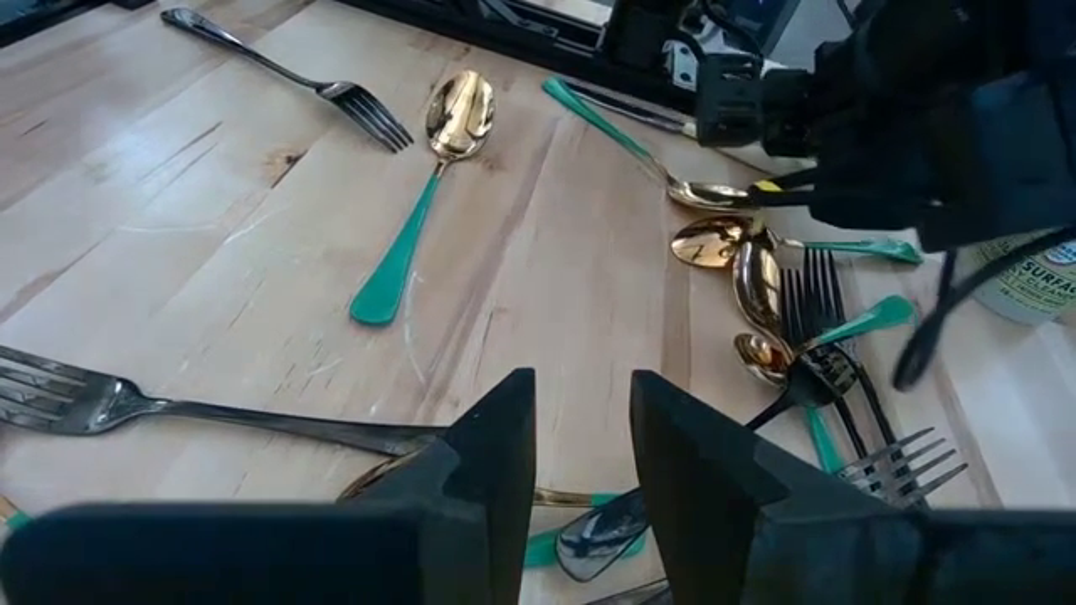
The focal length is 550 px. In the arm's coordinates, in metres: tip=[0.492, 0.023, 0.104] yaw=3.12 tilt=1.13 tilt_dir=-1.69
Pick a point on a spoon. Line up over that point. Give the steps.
Spoon: pixel (461, 108)
Where the gripper would land: (501, 574)
Error right in the picture ≈ -0.043 m
Error up in the picture ≈ 0.257 m
Picture right, in the arm's axes = (cos(yaw), sin(yaw)) = (cos(3.12), sin(3.12)) = (-1.000, 0.022)
Picture up, in the arm's axes = (-sin(yaw), cos(yaw)) = (-0.022, -1.000)
Move = error right * picture right + error up * picture up = -0.043 * (-1.000, 0.022) + 0.257 * (-0.022, -1.000) = (0.037, -0.258) m
Goal = tip + move = (0.492, 0.023) + (0.037, -0.258) = (0.529, -0.235) m
Length of the move = sqrt(0.037^2 + (-0.258)^2) = 0.261 m
Lined up to begin with (within 0.02 m)? 0.261 >= 0.02, so no
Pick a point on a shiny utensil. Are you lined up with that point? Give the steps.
Shiny utensil: pixel (357, 101)
Where the gripper would land: (501, 574)
Error right in the picture ≈ -0.107 m
Error up in the picture ≈ 0.260 m
Picture right, in the arm's axes = (cos(yaw), sin(yaw)) = (cos(3.12), sin(3.12)) = (-1.000, 0.022)
Picture up, in the arm's axes = (-sin(yaw), cos(yaw)) = (-0.022, -1.000)
Move = error right * picture right + error up * picture up = -0.107 * (-1.000, 0.022) + 0.260 * (-0.022, -1.000) = (0.101, -0.262) m
Goal = tip + move = (0.492, 0.023) + (0.101, -0.262) = (0.593, -0.239) m
Length of the move = sqrt(0.101^2 + (-0.262)^2) = 0.281 m
Lined up (within 0.02 m)? 0.281 >= 0.02, so no
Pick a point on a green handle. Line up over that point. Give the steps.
Green handle: pixel (375, 303)
Where the gripper would land: (501, 574)
Error right in the picture ≈ -0.065 m
Error up in the picture ≈ 0.112 m
Picture right, in the arm's axes = (cos(yaw), sin(yaw)) = (cos(3.12), sin(3.12)) = (-1.000, 0.022)
Picture up, in the arm's axes = (-sin(yaw), cos(yaw)) = (-0.022, -1.000)
Move = error right * picture right + error up * picture up = -0.065 * (-1.000, 0.022) + 0.112 * (-0.022, -1.000) = (0.063, -0.113) m
Goal = tip + move = (0.492, 0.023) + (0.063, -0.113) = (0.555, -0.090) m
Length of the move = sqrt(0.063^2 + (-0.113)^2) = 0.129 m
Lined up to begin with (within 0.02 m)? 0.129 >= 0.02, so no
